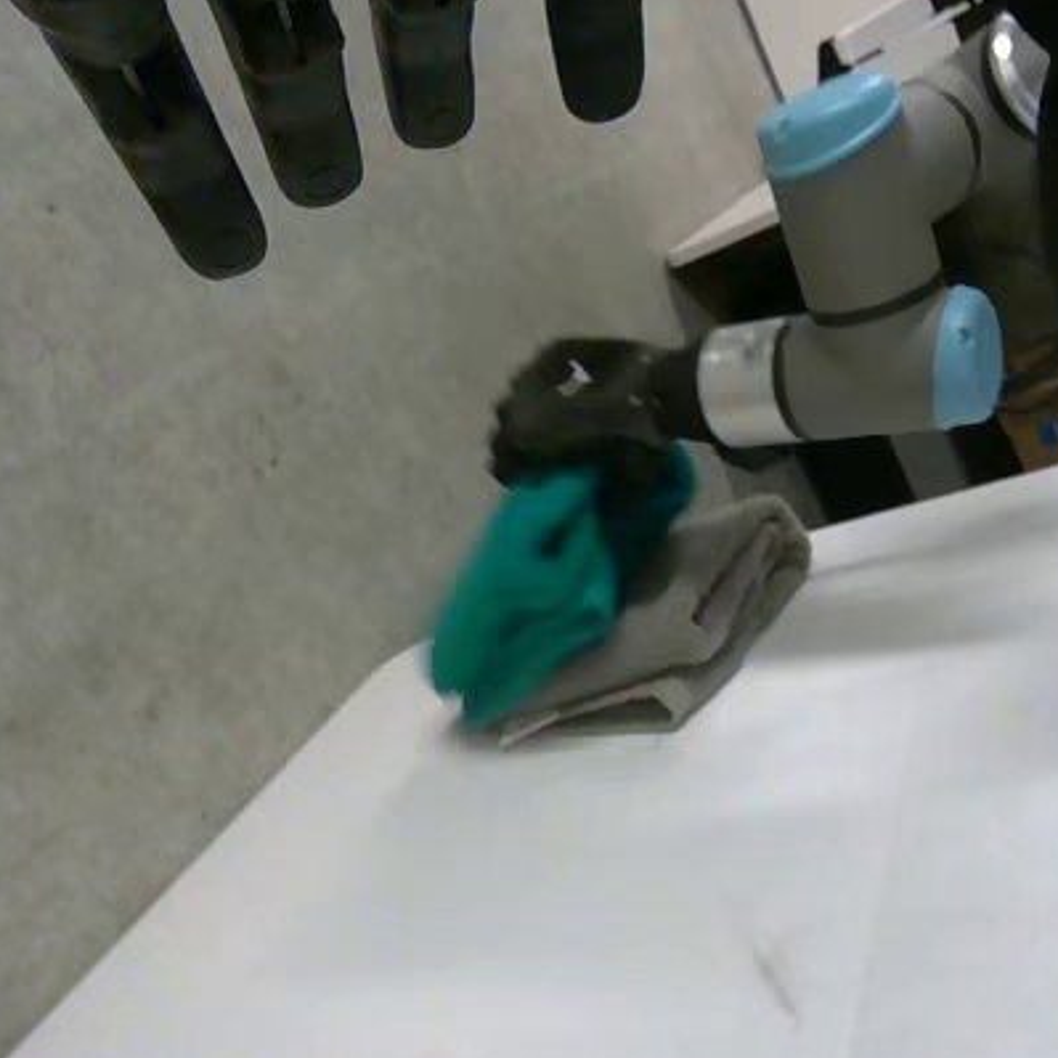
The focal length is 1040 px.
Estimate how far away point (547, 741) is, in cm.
65.9
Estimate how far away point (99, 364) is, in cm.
80.0
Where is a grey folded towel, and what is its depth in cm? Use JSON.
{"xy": [693, 616], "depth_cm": 60.3}
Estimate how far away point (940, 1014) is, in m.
0.351
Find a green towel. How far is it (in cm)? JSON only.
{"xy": [547, 592], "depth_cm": 60.2}
